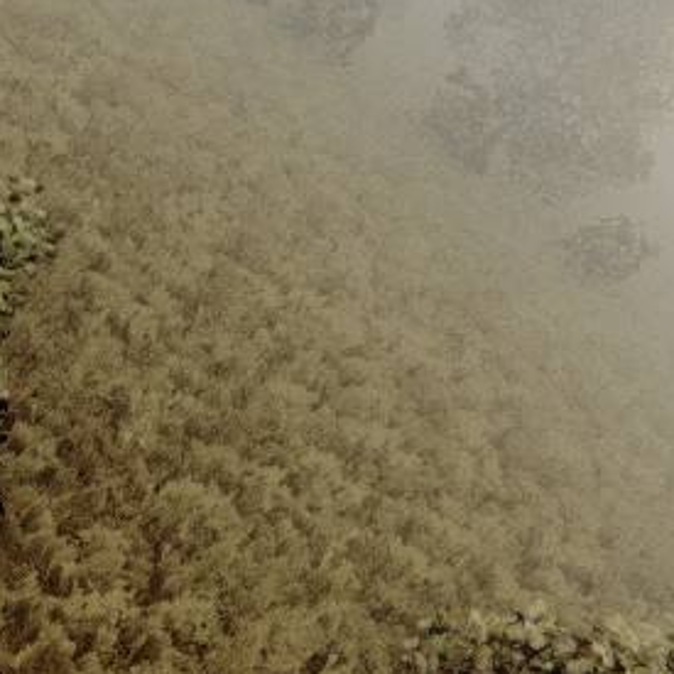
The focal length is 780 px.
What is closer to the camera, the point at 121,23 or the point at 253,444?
the point at 253,444

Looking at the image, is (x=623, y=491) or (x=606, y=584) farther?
(x=623, y=491)

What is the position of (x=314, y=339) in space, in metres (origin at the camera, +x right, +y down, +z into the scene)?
(-0.29, 0.00, 10.70)

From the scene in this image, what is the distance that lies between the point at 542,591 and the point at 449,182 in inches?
573

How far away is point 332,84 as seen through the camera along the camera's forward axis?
896 inches

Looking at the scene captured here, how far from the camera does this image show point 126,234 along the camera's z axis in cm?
1038

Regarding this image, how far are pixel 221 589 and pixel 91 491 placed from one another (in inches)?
60.6

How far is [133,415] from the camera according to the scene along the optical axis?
25.1 ft

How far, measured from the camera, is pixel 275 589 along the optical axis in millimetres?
7159

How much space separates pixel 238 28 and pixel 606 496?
14767mm

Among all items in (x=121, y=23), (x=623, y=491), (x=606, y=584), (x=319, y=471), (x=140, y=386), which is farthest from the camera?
(x=121, y=23)

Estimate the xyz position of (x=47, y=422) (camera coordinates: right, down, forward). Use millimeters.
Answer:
(-2661, 766, 7322)

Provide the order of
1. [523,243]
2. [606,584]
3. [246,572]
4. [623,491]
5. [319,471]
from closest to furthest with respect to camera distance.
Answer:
[246,572], [319,471], [606,584], [623,491], [523,243]

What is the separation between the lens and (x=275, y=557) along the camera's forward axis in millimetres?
7955

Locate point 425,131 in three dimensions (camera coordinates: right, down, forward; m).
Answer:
(2.75, -6.44, 23.93)

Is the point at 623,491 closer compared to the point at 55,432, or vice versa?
the point at 55,432

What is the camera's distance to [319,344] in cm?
1054

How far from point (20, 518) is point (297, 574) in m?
2.73

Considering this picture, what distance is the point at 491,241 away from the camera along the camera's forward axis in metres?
20.4

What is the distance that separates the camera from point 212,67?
16399mm

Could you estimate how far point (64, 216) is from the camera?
10066mm

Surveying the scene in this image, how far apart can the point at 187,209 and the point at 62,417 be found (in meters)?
5.34

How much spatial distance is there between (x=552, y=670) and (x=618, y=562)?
19.7 ft
